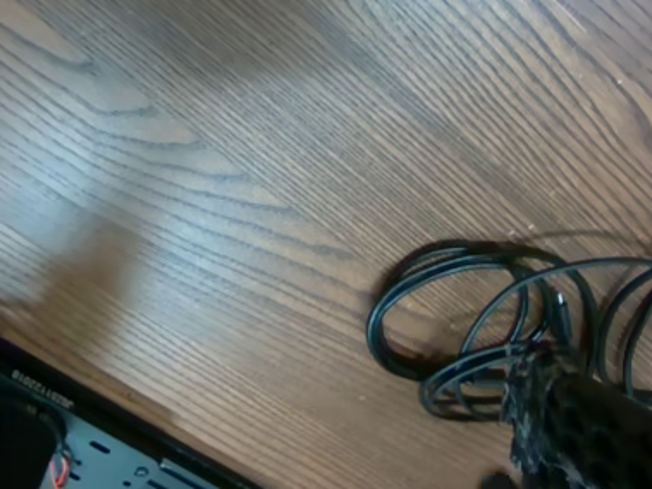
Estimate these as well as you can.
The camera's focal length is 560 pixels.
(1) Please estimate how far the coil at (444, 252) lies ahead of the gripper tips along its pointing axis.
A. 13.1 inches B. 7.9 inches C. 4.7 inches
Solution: B
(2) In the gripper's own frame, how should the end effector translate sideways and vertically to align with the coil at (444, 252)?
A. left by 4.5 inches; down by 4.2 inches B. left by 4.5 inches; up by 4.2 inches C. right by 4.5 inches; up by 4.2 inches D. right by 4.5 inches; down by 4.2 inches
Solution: D
